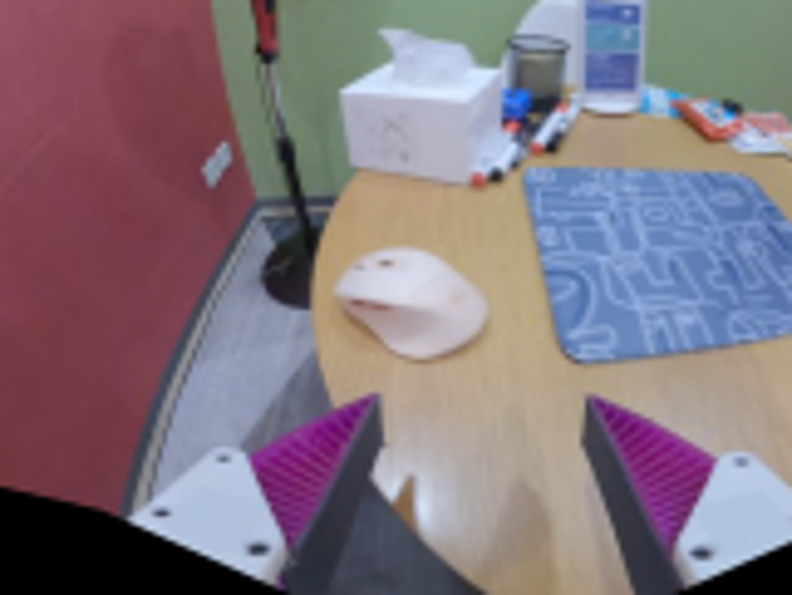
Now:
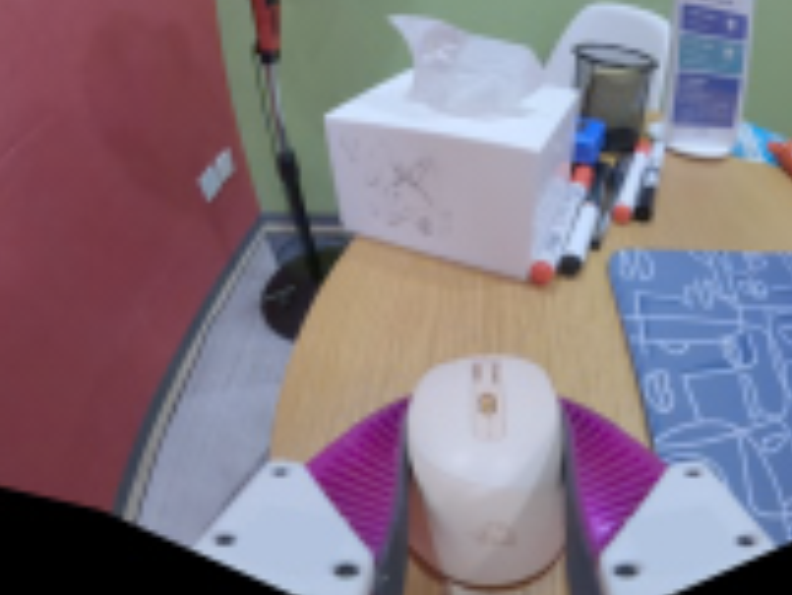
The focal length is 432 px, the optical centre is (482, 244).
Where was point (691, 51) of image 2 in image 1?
[595, 36]
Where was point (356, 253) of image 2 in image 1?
[360, 179]
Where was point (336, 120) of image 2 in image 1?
[348, 93]
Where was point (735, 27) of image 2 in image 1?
[631, 14]
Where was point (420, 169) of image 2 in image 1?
[400, 120]
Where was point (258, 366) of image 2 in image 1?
[262, 331]
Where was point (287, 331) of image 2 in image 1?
[286, 296]
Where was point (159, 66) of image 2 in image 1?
[167, 68]
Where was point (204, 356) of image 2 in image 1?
[211, 327]
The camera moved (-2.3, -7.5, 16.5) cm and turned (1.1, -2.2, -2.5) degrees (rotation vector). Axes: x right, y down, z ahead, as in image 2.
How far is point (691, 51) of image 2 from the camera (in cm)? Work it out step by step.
Same point in image 1: (595, 36)
Lens distortion: too large to triangulate
Estimated depth ≈ 37.2 cm
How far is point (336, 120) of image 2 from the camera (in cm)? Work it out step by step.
Same point in image 1: (348, 93)
Lens distortion: too large to triangulate
Estimated depth ≈ 25.9 cm
